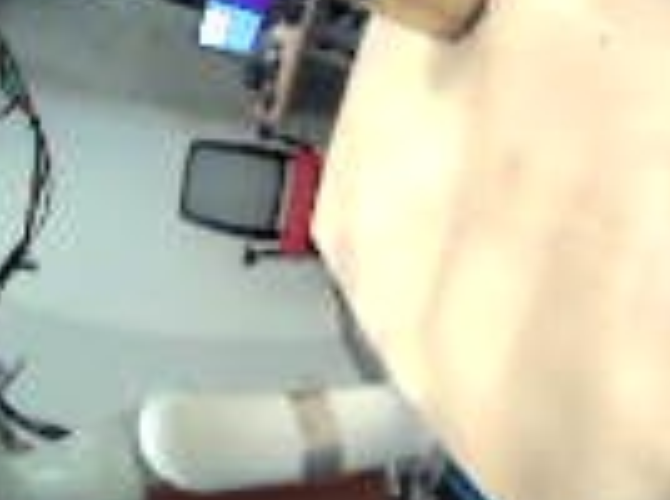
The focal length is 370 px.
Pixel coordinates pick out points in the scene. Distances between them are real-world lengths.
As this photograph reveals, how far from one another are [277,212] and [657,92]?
2.053 metres

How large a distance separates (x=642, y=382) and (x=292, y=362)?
2.162m

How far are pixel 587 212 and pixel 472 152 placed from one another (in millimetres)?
139

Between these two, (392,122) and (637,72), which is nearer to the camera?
(637,72)

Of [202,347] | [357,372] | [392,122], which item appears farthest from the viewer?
[357,372]

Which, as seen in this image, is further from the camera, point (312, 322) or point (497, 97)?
point (312, 322)

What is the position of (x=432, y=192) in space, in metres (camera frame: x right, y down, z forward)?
(0.096, -0.057, 0.376)

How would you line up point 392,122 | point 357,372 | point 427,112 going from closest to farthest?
point 427,112 → point 392,122 → point 357,372

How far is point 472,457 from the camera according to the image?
1.024ft

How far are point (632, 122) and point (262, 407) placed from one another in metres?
0.438

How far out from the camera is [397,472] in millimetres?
519

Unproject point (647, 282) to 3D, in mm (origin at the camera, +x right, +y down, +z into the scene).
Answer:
(164, 29, 161)

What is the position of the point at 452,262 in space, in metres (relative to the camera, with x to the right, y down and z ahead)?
(0.104, 0.014, 0.340)

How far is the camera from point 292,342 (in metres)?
2.283

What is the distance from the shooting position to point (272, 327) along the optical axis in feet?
7.439

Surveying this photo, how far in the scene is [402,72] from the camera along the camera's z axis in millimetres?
464

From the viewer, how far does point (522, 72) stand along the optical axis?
254mm

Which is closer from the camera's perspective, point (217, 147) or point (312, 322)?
point (217, 147)

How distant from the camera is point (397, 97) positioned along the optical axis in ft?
1.542

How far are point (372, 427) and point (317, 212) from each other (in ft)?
1.404

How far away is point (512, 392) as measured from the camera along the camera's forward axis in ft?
0.872

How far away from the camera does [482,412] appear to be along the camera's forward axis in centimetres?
29.9

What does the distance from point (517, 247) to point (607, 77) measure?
14.3cm
